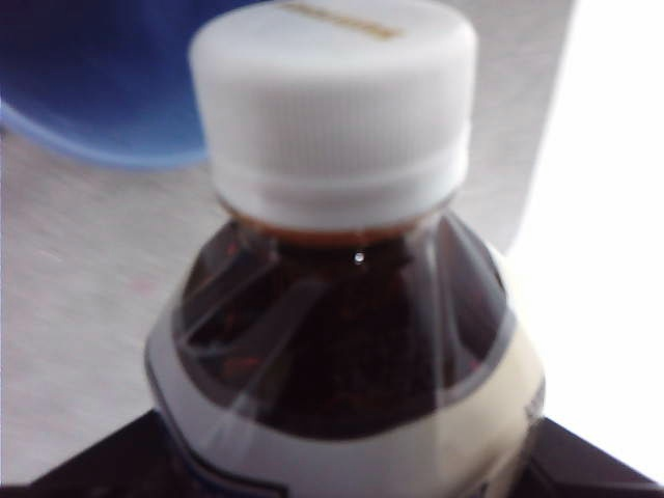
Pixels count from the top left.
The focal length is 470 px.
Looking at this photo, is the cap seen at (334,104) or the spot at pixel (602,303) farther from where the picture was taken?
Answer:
spot at pixel (602,303)
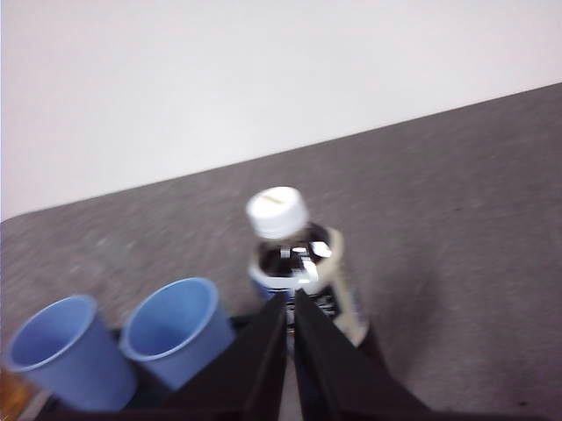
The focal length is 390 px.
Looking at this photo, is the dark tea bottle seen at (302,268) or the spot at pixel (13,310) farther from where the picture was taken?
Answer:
spot at pixel (13,310)
